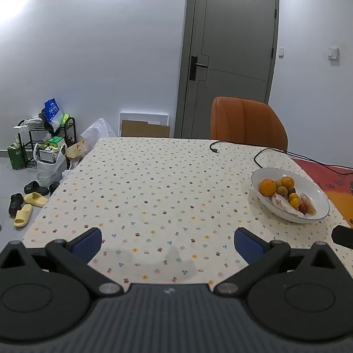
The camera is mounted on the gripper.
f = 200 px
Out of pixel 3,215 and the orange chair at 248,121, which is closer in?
The orange chair at 248,121.
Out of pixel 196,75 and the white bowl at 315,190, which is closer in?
The white bowl at 315,190.
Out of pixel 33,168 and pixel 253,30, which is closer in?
Pixel 253,30.
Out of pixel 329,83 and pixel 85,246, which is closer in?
Pixel 85,246.
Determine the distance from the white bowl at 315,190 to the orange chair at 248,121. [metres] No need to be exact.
Roughly 0.54 m.
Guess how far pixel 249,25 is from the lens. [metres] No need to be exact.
Roughly 1.38 m.
